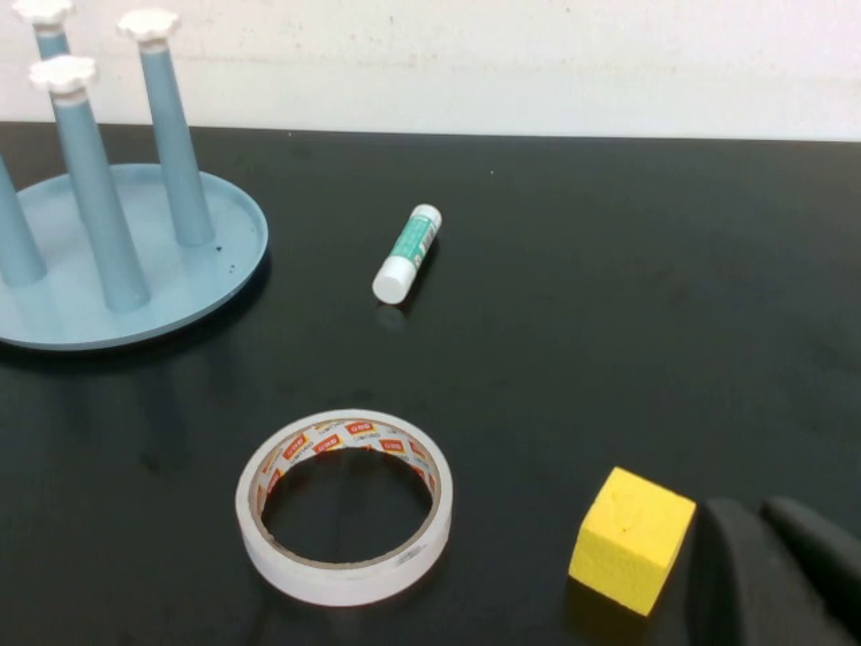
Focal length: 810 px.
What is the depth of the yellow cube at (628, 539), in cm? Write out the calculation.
Physical size ≈ 5.0 cm
Opposite edges: (603, 595), (655, 483)
Apparent size = sqrt((655 - 603)^2 + (595 - 483)^2) = 123 px
Distance from the camera = focal length * physical size / apparent size = 810 * 5.0 / 123 = 32.9 cm
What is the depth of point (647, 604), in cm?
32.0
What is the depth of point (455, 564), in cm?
34.2
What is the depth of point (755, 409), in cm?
41.4
